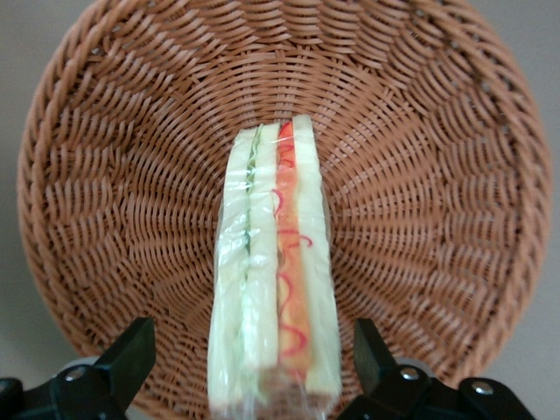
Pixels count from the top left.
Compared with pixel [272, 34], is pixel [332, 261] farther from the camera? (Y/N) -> Y
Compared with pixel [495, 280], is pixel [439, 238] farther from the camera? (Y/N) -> Y
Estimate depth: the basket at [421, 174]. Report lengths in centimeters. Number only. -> 21.5
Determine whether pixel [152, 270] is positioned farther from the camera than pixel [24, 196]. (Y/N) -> Y
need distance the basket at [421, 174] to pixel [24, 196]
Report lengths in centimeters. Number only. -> 24.0
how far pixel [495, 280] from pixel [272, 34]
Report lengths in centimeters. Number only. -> 19.2
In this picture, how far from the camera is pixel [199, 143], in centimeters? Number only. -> 22.7
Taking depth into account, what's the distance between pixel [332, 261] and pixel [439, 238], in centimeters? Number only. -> 7.2
